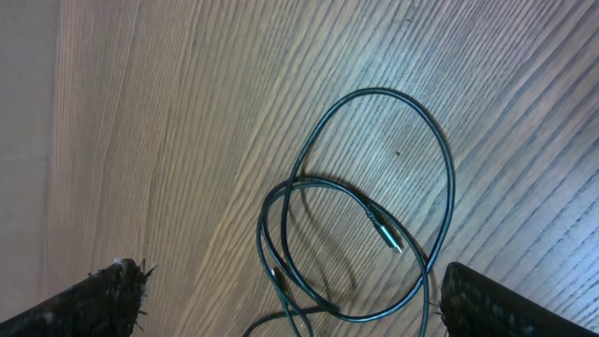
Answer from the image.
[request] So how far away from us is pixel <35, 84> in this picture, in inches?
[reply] 18.1 inches
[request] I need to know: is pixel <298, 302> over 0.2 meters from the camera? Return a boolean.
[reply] True
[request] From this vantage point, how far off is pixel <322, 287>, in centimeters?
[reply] 29.8 centimeters
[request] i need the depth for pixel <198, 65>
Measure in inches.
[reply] 12.6 inches
